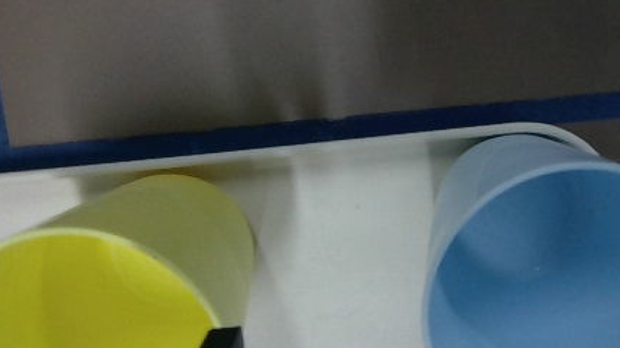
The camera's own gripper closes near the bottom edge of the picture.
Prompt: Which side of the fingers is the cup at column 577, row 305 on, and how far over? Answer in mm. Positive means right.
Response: 47

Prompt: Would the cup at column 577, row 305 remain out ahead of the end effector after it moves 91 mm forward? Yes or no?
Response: no

